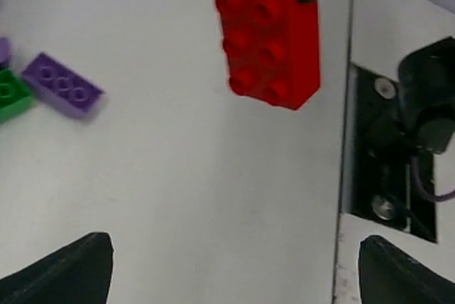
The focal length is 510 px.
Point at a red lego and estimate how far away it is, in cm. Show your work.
Location: (271, 30)
Opposite edges: (220, 15), (316, 5)
Apparent size = sqrt((316 - 220)**2 + (15 - 5)**2) = 97 px
Real size ~ 3.3 cm
Distance from the camera = focal length * real size / apparent size = 510 * 3.3 / 97 = 17.4 cm
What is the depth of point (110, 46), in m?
0.492
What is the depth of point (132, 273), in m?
0.415
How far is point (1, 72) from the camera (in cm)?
41.1
